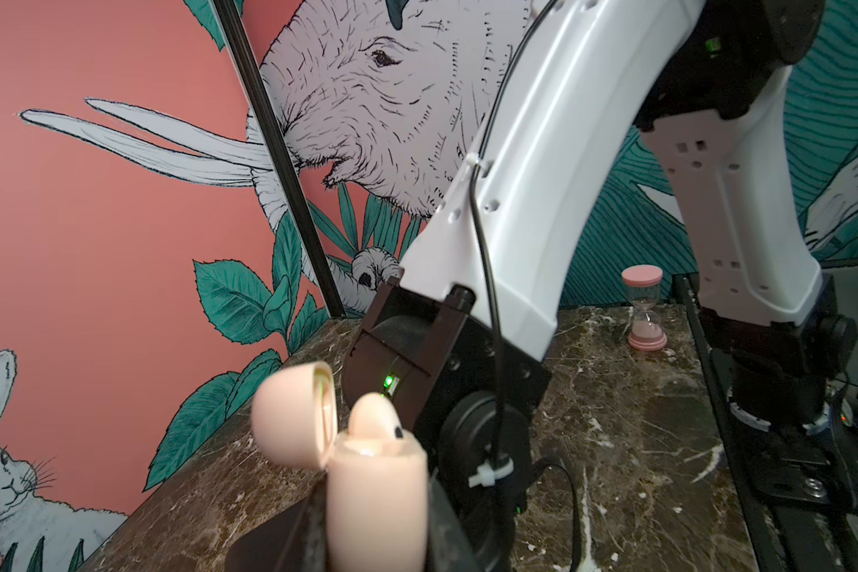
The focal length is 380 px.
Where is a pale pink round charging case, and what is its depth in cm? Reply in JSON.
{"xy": [372, 461], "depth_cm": 7.2}
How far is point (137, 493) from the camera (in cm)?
61.9
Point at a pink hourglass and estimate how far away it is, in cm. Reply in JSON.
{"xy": [642, 276], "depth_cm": 49.3}
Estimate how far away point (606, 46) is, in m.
0.16
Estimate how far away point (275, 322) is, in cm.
88.4
